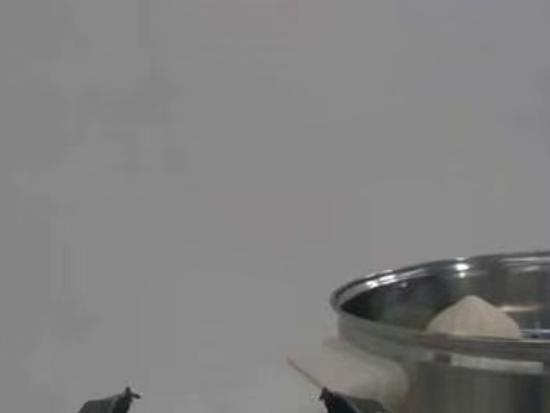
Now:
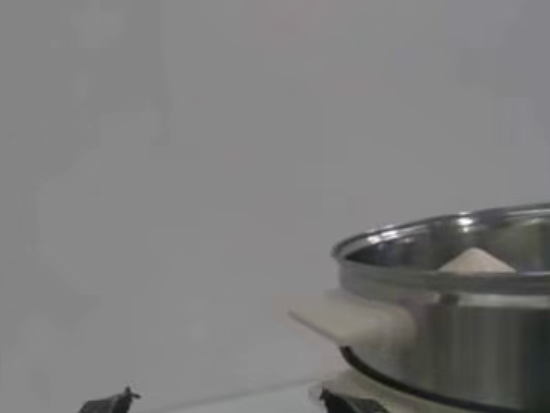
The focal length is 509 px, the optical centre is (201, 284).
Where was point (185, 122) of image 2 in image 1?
[192, 158]
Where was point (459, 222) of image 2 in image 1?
[457, 267]
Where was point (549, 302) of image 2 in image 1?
[540, 369]
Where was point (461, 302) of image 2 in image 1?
[454, 363]
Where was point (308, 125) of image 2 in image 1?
[313, 162]
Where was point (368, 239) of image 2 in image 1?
[367, 284]
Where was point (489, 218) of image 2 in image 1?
[486, 263]
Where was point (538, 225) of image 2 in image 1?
[534, 273]
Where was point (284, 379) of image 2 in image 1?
[286, 412]
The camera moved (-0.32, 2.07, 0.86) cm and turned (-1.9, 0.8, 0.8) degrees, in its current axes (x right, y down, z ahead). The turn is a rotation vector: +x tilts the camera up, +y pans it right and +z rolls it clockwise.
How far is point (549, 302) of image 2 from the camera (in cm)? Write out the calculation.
In image 1: (540, 369)
Lens distortion: small
Corrected for the turn = (540, 369) rotated by (1.9, -0.8, -0.8) degrees = (529, 346)
Disparity in y = 346 − 302 = 44 px
Pixels from centre = 346 − 284 = 62 px
Depth = (focal length × move down − pixels from centre × move ahead) / disparity = (509 × 2.07 − 62 × 0.86) / 44 = (1053.63 − 53.32) / 44 = 1000.31 / 44 = 22.7 cm
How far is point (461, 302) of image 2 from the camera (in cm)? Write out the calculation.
In image 1: (454, 363)
Lens distortion: small
Corrected for the turn = (454, 363) rotated by (1.9, -0.8, -0.8) degrees = (445, 342)
Disparity in y = 342 − 302 = 40 px
Pixels from centre = 342 − 284 = 58 px
Depth = (focal length × move down − pixels from centre × move ahead) / disparity = (509 × 2.07 − 58 × 0.86) / 40 = (1053.63 − 49.88) / 40 = 1003.75 / 40 = 25.1 cm
